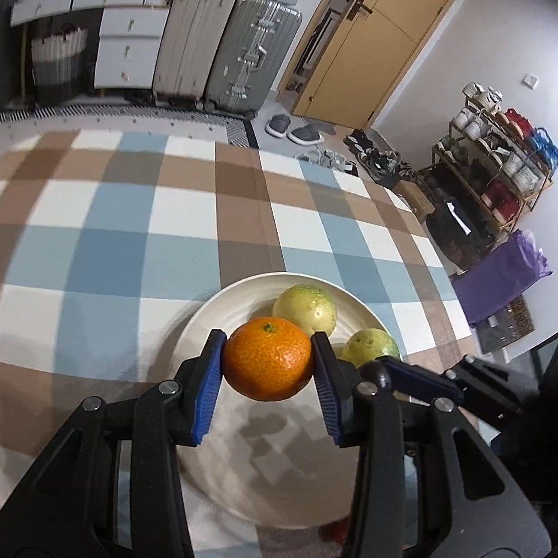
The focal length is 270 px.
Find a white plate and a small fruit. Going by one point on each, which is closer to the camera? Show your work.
White plate: at (267, 462), depth ~ 14.8 cm
Small fruit: at (267, 355), depth ~ 10.0 cm
Comparison: 10.0 < 14.8
Answer: small fruit
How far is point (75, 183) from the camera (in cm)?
21.5
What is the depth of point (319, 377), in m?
0.100
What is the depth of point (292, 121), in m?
1.605
